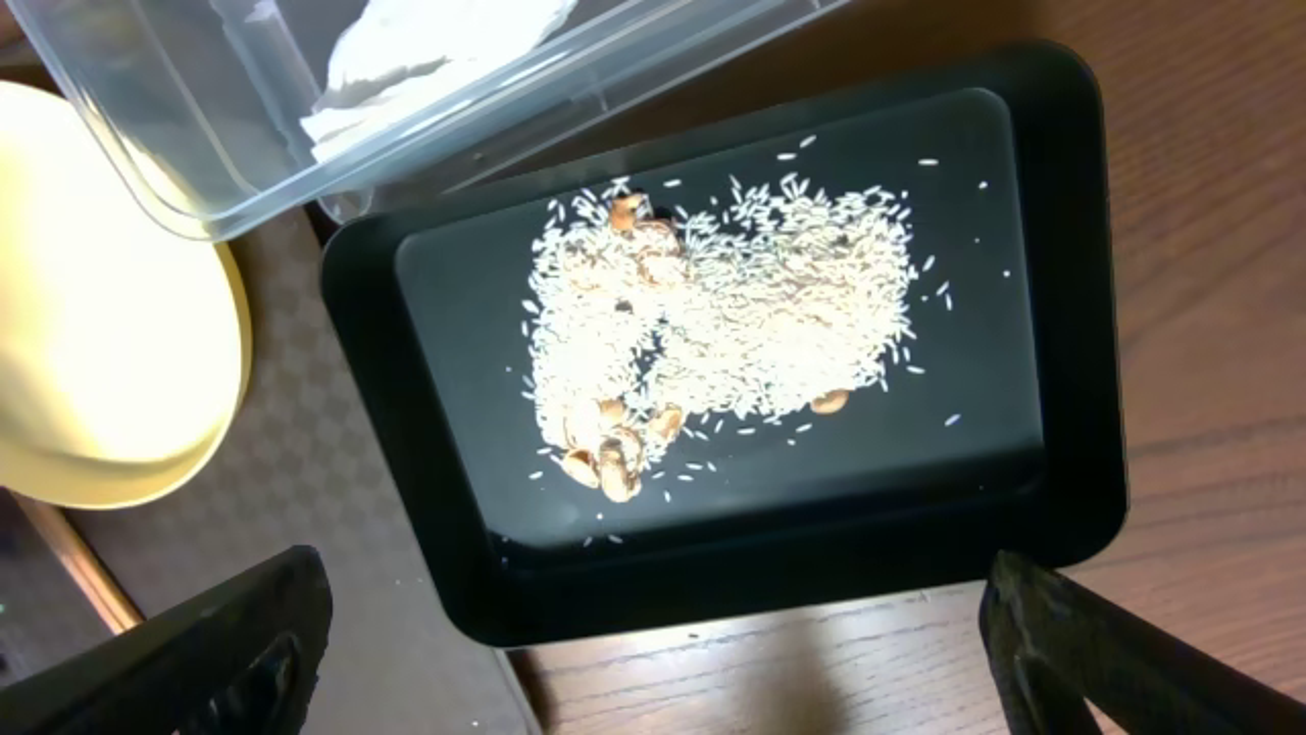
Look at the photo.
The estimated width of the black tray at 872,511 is 19.0 centimetres.
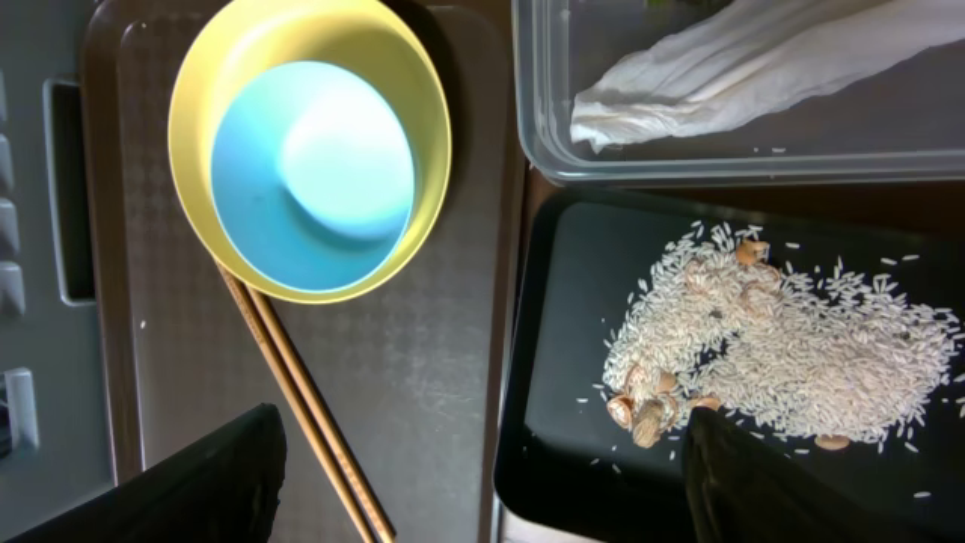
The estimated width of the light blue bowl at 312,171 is 11.2 centimetres.
